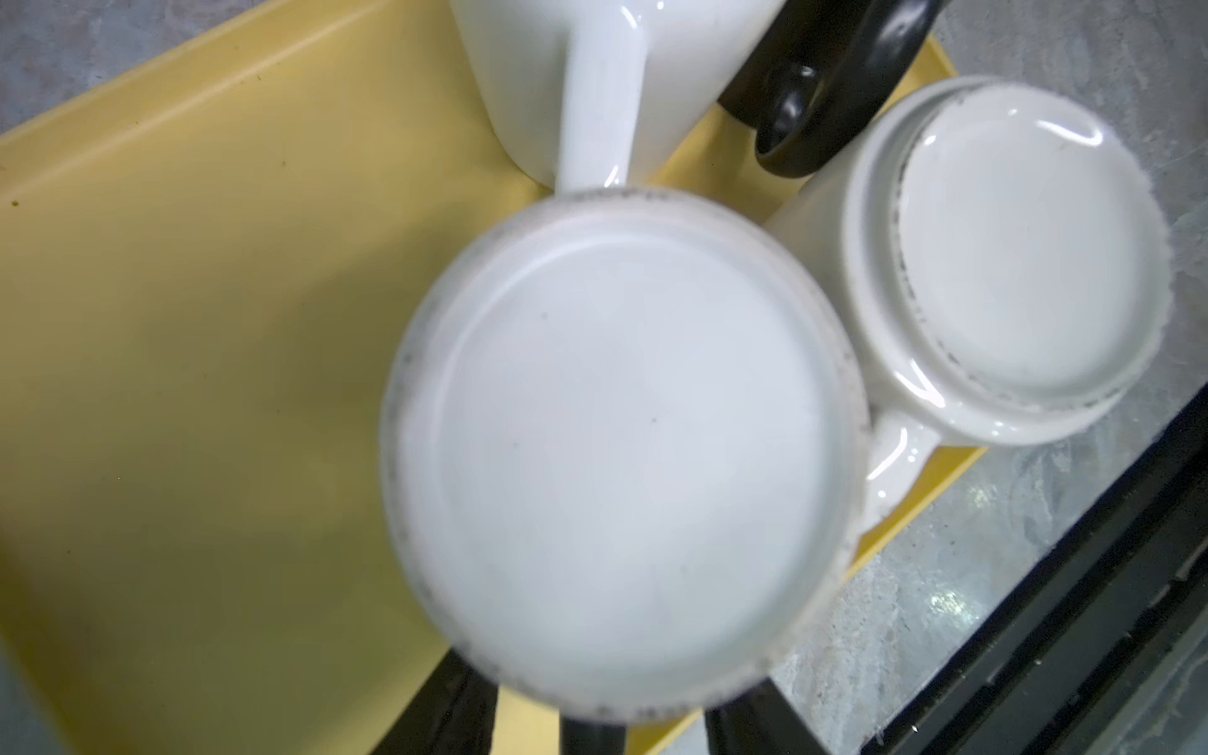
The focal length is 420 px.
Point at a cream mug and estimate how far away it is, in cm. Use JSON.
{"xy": [1007, 262], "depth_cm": 9.2}
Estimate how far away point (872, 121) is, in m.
0.108
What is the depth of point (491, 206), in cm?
16.0
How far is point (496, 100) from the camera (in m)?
0.129
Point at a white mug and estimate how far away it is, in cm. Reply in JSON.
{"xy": [621, 458], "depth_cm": 5.8}
